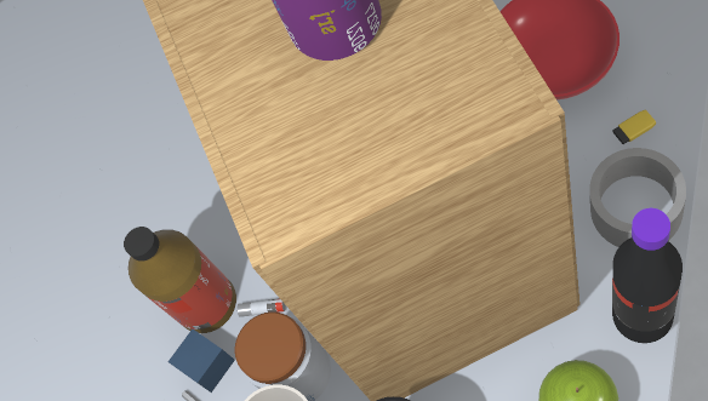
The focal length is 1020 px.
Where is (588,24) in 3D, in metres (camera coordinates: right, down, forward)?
(0.267, -0.200, 1.148)

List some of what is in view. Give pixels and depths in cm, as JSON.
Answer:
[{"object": "plug", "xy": [634, 126], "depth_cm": 108.8}, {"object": "bowl", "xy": [565, 36], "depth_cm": 115.8}]

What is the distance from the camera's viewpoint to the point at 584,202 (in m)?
1.07

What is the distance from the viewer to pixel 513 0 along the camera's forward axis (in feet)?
3.77

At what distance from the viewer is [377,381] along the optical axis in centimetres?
95.6

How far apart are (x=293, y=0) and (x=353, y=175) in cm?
12.2

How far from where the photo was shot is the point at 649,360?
993 mm

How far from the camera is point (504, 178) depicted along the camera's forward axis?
71.0 cm

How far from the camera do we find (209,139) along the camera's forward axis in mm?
725

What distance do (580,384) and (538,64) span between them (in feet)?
1.28

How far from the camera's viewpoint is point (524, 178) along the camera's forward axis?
723 mm

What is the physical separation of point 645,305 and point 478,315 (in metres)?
0.15

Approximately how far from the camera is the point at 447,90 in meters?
0.70

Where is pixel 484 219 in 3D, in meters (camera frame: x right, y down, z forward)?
(0.097, 0.014, 0.753)

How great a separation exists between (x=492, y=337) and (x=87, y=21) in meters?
0.69
